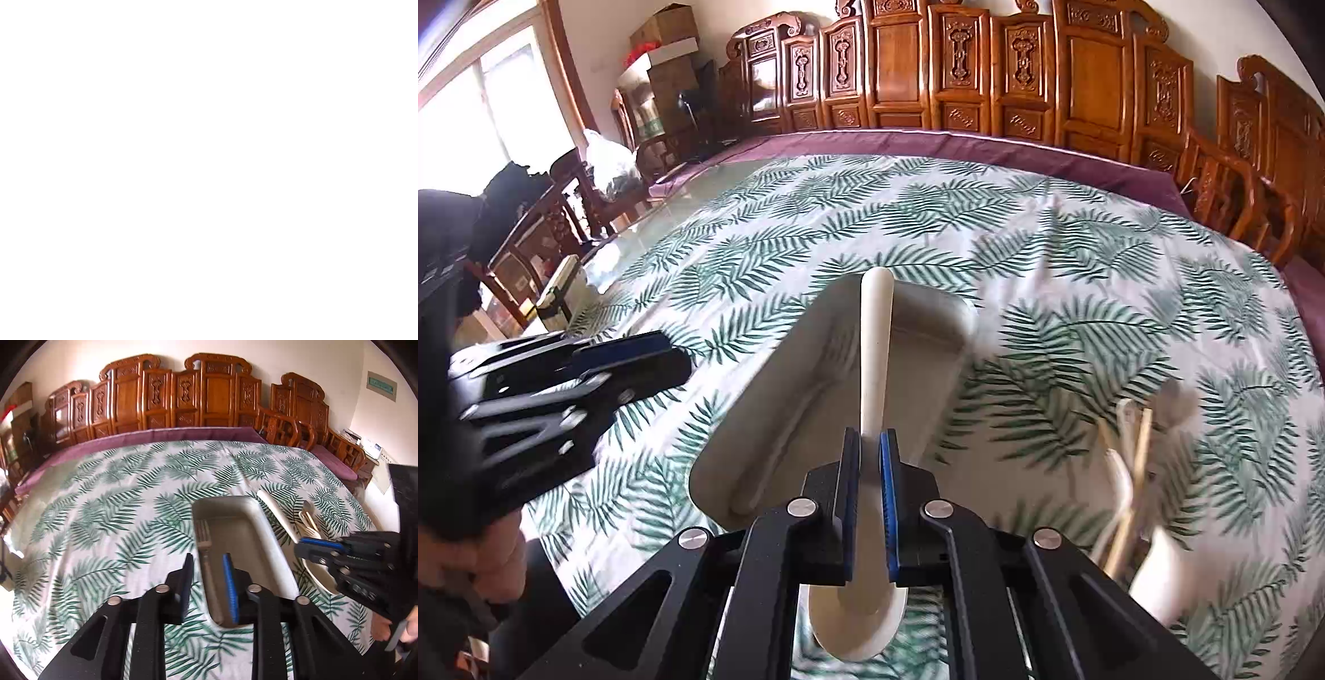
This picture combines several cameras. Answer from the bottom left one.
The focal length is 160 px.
10cm: is the white tray @ (272,539) farther than that from the camera? yes
How far is the spot at (215,646) from where the picture was taken (cm)? No need to be exact. Number only. 17
How far from the camera would you say the spot at (100,507) is (cm)? No need to be exact. Number only. 32
Compute the depth of the spot at (204,500) in camera coordinates. I need it in cm. No need to be exact. Number only. 28
Please report the distance between the lens and the spot at (126,537). I need it in cm. No need to be exact. Number only. 27
What's the camera's distance to the spot at (329,498) (cm)? No need to be exact. Number only. 41
Find the depth of the spot at (319,403). I need it in cm. No need to be exact. Number only. 98
